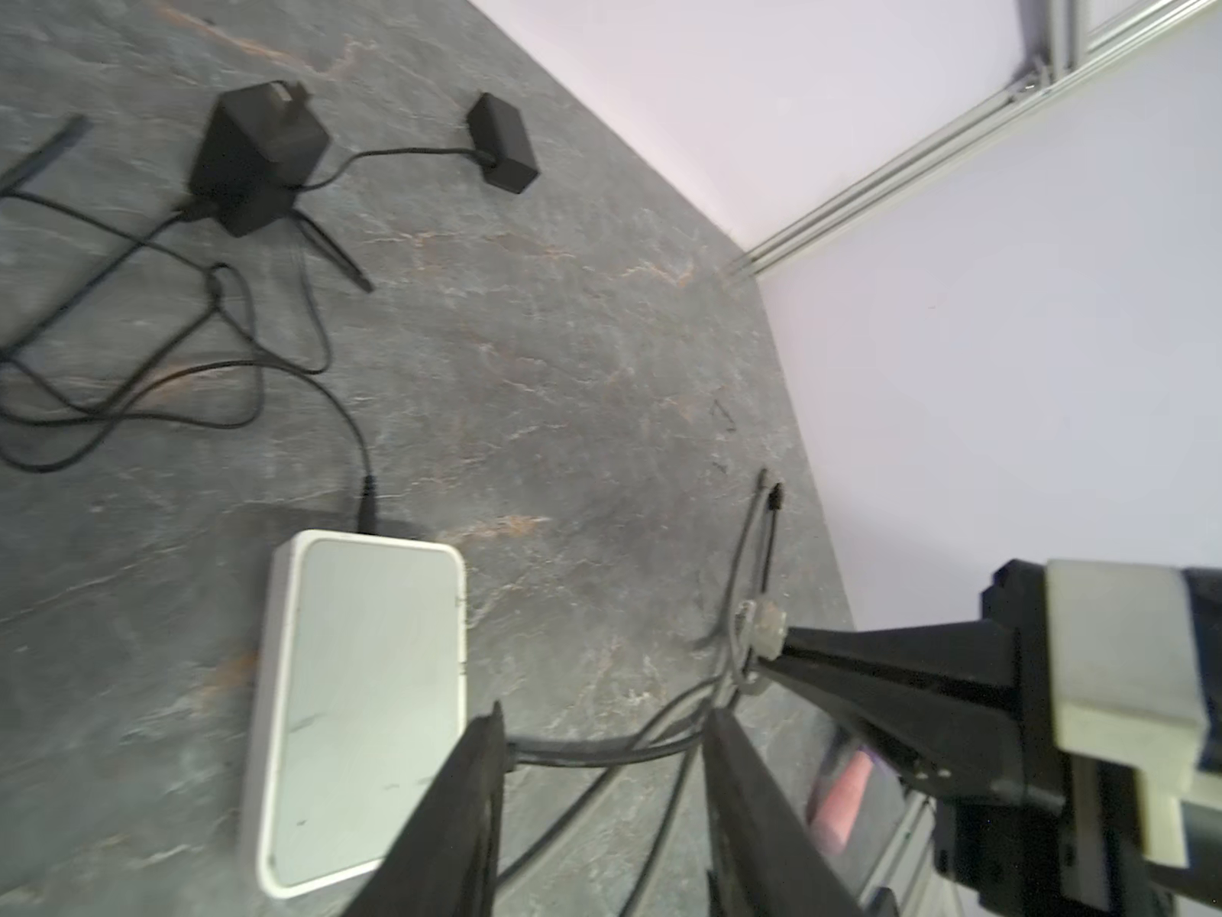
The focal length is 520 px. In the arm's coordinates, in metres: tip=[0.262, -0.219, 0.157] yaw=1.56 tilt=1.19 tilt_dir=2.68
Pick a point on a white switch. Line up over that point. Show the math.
White switch: pixel (365, 715)
Spot straight below the gripper: (308, 763)
Gap right in the picture ~ 0.015 m
Gap up in the picture ~ 0.013 m
Picture right, in the arm's axes = (cos(yaw), sin(yaw)) = (cos(1.56), sin(1.56)) = (0.011, 1.000)
Picture up, in the arm's axes = (-sin(yaw), cos(yaw)) = (-1.000, 0.011)
Move = gap right * picture right + gap up * picture up = 0.015 * (0.011, 1.000) + 0.013 * (-1.000, 0.011) = (-0.013, 0.015) m
New position = tip + move = (0.262, -0.219) + (-0.013, 0.015) = (0.249, -0.204) m
Distance to move = sqrt((-0.013)**2 + 0.015**2) = 0.01985 m
Lined up before the move (within 0.02 m)? 0.01985 < 0.02, so yes
